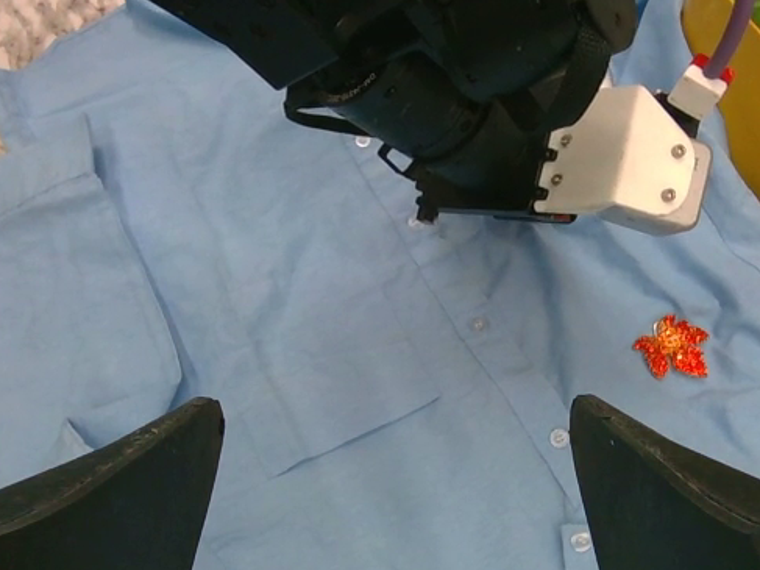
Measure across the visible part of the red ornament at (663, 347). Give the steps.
True size ≈ 4.1 cm
Edges: (634, 347), (698, 347)
Size in pixels = 698 - 634 = 64 px
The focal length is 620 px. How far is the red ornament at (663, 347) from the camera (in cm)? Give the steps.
Depth = focal length * true size / size in pixels = 620 * 4.1 / 64 = 39.7 cm
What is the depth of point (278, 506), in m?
0.353
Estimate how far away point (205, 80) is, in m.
0.484
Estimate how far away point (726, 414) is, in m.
0.374
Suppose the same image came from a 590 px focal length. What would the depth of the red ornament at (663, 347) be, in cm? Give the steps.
Depth = focal length * true size / size in pixels = 590 * 4.1 / 64 = 37.8 cm
